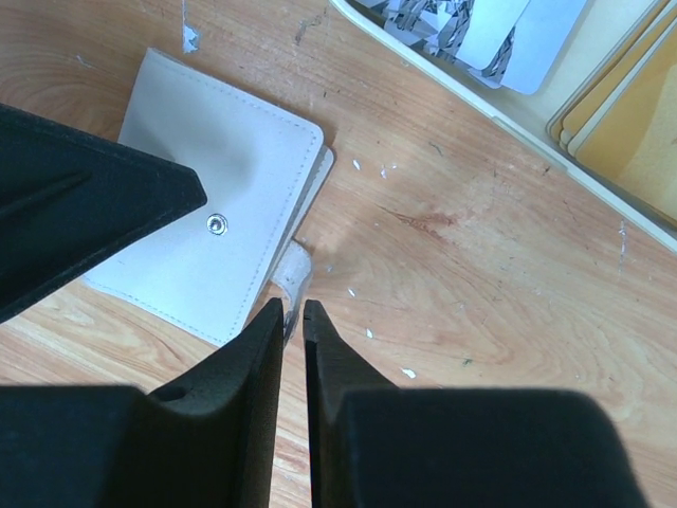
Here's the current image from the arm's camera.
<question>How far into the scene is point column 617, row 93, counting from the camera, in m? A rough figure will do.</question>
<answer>0.15 m</answer>
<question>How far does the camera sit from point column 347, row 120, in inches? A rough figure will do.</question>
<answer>7 in</answer>
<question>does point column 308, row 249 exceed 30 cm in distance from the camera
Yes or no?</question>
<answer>no</answer>
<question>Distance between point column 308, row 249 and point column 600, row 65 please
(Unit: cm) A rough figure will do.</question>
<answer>12 cm</answer>
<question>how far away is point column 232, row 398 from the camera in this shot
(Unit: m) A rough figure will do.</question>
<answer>0.07 m</answer>
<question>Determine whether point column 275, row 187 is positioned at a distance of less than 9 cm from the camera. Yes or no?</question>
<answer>no</answer>
